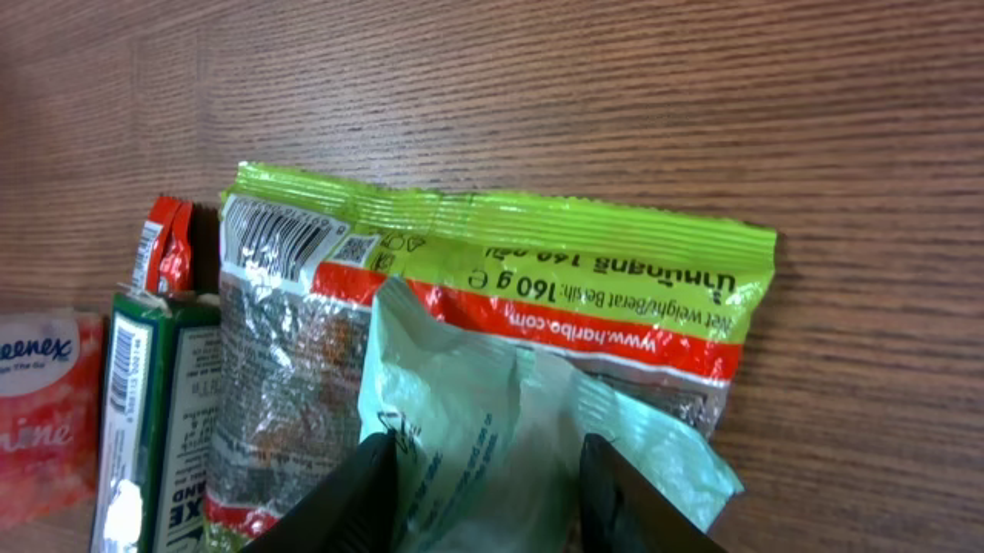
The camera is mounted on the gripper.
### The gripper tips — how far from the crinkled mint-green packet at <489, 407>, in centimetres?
1.1 cm

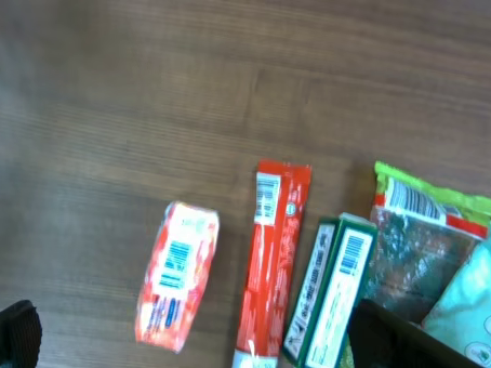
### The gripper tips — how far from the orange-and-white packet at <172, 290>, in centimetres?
8.3 cm

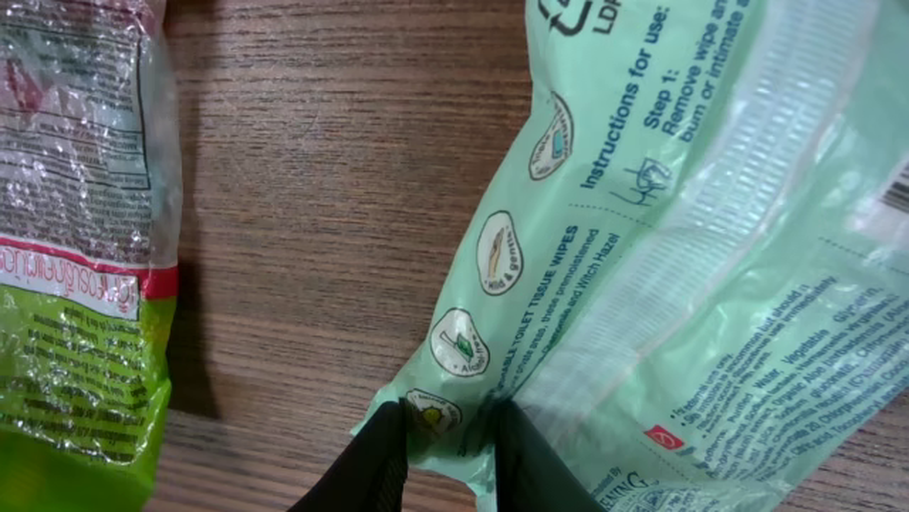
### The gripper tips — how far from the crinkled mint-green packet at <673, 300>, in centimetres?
5.0 cm

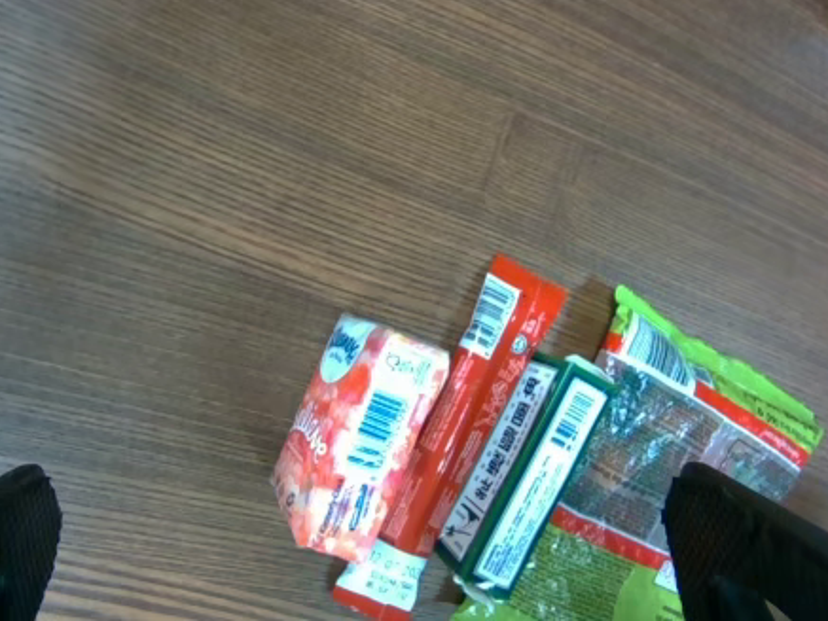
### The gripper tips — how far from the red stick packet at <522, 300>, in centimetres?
17.3 cm

